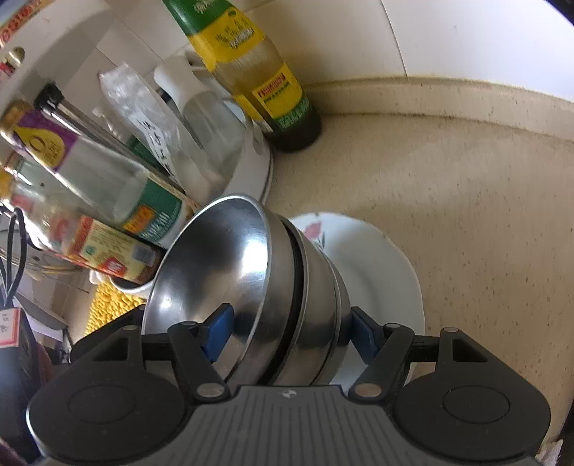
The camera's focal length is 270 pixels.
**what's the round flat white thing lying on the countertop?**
a plate

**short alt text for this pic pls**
Gripper holding metal bowls over a kitchen counter

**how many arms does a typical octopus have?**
eight

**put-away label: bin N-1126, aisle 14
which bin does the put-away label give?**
The label gives bin N-1126.

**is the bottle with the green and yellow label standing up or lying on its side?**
standing up

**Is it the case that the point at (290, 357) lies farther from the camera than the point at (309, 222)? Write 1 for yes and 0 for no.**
0

